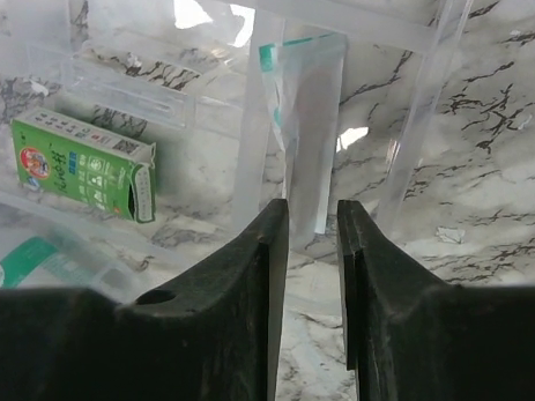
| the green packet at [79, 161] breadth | 3.2 cm. |
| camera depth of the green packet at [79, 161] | 18.7 cm. |
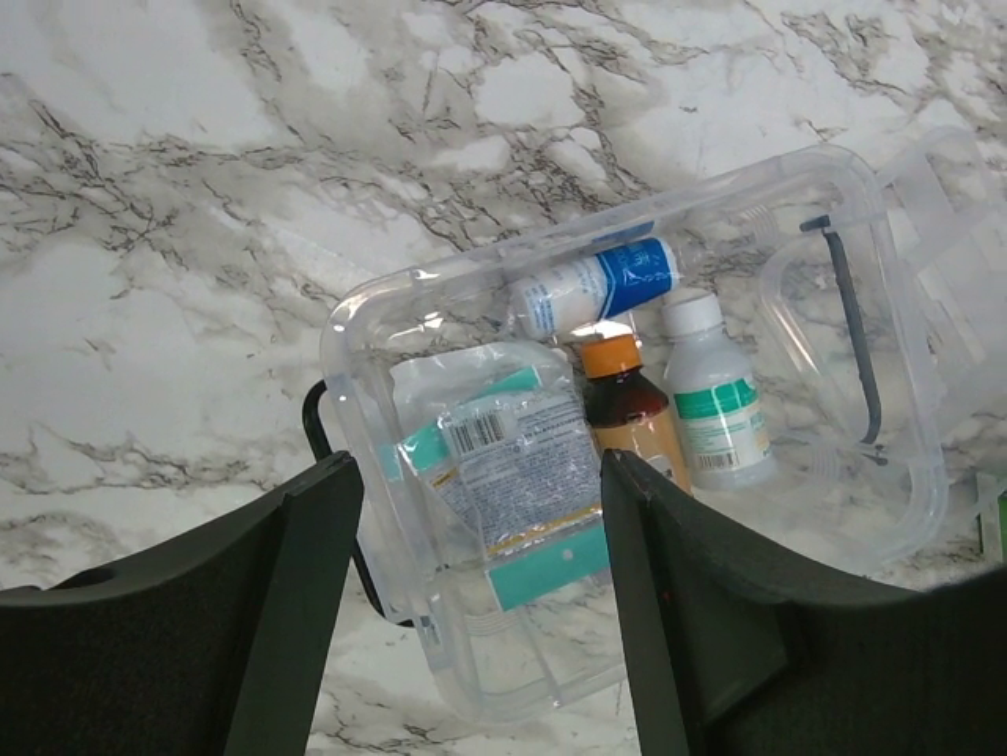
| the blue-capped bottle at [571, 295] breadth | 3.3 cm. |
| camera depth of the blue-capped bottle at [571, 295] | 30.1 cm. |
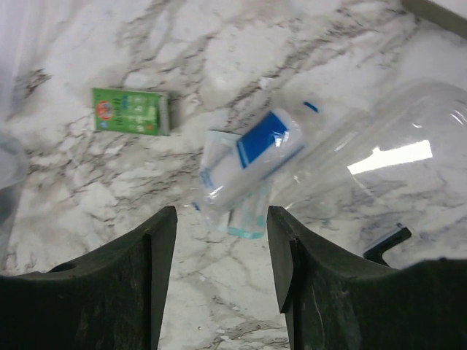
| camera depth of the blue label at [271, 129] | 19.4 cm. |
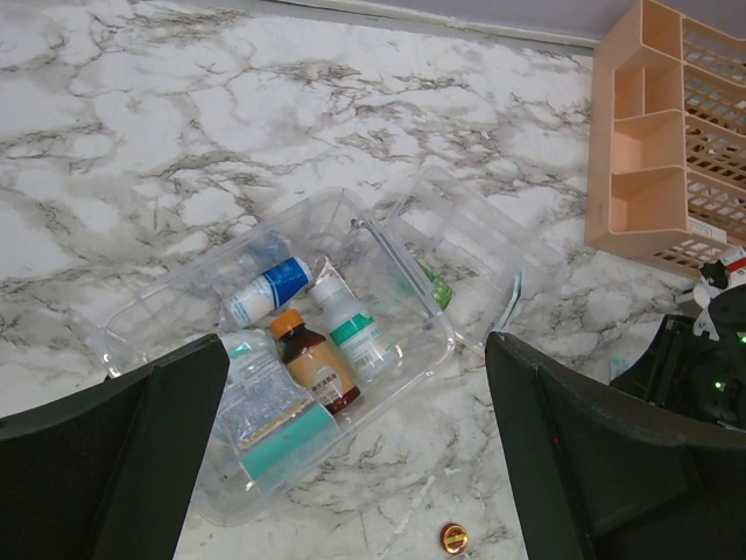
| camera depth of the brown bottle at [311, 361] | 39.6 cm. |
